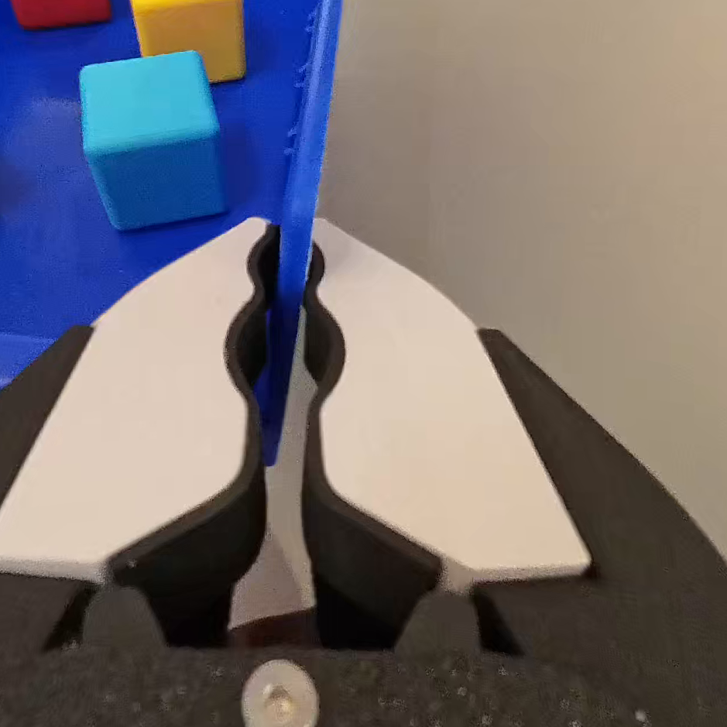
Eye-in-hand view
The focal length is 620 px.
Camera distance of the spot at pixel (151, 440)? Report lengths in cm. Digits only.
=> 7.6
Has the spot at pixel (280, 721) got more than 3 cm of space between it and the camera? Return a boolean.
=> true
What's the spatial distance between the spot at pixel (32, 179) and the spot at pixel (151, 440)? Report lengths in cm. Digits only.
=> 18.3
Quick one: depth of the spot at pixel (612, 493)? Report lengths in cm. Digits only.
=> 7.8
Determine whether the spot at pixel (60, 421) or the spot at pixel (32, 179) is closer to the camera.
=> spot at pixel (60, 421)
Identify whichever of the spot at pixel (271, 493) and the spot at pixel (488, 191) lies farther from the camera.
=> spot at pixel (488, 191)
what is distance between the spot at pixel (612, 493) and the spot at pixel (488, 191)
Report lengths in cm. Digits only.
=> 21.7
